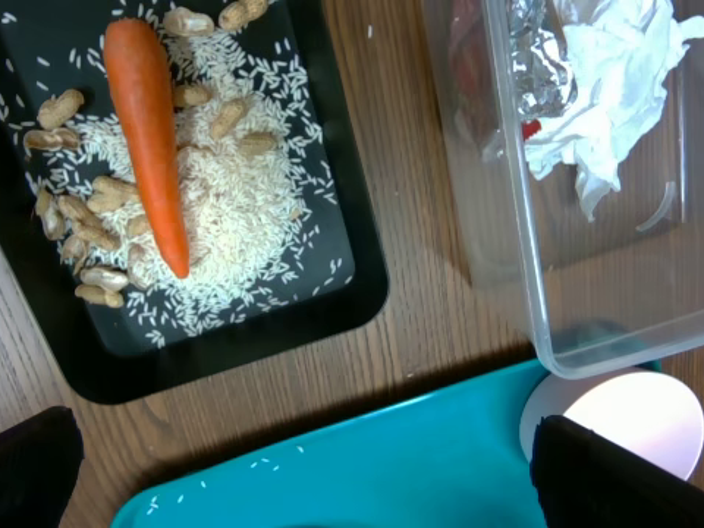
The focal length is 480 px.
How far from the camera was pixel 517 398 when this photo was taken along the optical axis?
363mm

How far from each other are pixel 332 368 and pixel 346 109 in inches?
6.68

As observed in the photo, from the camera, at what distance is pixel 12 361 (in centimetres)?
27.5

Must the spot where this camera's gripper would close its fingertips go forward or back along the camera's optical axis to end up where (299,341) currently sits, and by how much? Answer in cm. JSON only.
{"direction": "forward", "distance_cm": 19.1}

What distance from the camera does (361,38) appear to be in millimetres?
275

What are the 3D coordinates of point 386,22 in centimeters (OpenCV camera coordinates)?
(1.9, -13.8, 27.6)

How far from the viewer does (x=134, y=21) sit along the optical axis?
221 millimetres

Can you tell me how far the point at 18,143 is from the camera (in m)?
0.242

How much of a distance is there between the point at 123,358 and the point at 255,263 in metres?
0.104

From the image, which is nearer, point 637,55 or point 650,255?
point 637,55

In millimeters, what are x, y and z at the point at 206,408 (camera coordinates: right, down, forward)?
(-98, 97, 313)

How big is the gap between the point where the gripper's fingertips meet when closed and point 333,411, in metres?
0.250

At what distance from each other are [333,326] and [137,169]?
14.1 centimetres

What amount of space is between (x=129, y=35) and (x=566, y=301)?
0.322 m

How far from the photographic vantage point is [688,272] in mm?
367

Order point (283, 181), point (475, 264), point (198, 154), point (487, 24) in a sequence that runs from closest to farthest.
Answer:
point (487, 24) < point (198, 154) < point (283, 181) < point (475, 264)

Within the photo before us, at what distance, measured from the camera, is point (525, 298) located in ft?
0.763

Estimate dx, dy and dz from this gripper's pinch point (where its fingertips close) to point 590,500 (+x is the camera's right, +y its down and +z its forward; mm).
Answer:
(49, 5, -13)

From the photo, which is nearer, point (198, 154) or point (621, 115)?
point (198, 154)

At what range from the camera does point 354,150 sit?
265 mm

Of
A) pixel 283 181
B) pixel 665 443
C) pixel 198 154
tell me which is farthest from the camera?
pixel 665 443

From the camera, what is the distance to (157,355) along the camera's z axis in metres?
0.288

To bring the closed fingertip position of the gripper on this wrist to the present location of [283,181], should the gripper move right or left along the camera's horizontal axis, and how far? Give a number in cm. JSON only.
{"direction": "left", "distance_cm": 3.1}

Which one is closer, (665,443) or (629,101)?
(629,101)

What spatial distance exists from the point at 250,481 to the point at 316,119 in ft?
0.821

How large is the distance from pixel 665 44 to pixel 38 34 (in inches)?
13.41

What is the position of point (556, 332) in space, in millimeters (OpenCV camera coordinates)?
(147, 49, 357)
